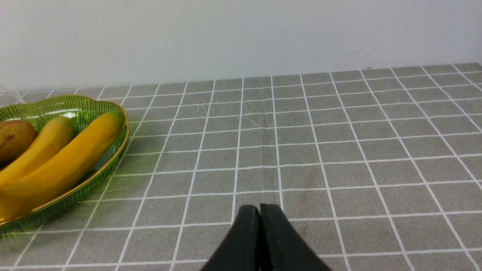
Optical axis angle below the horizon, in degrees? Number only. 33
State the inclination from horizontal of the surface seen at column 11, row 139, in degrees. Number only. 52
